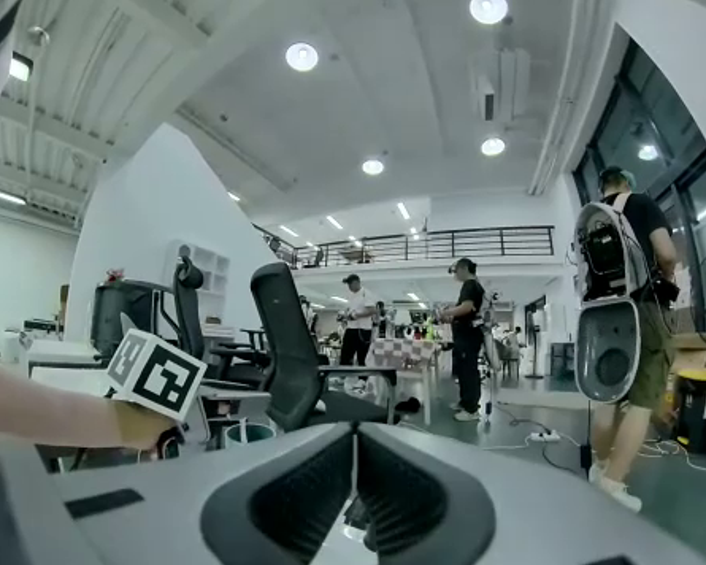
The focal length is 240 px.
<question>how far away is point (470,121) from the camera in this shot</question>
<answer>456 centimetres.</answer>
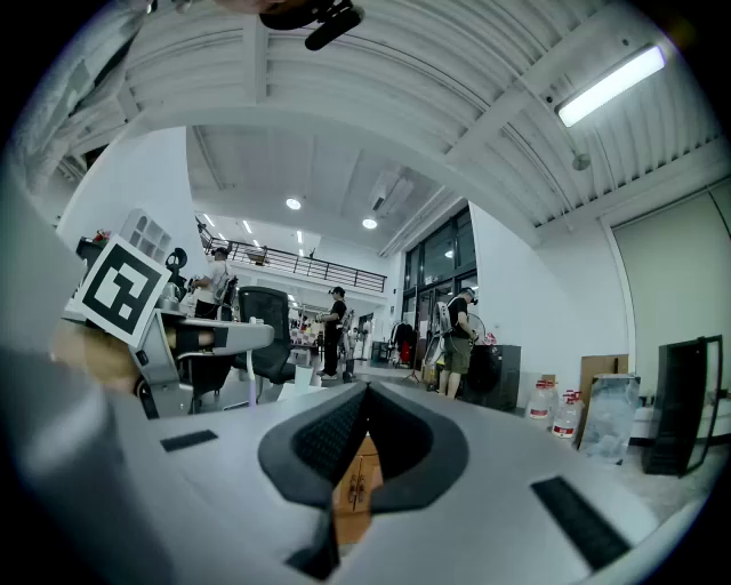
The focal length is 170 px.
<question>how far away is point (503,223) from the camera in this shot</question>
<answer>182 centimetres.</answer>
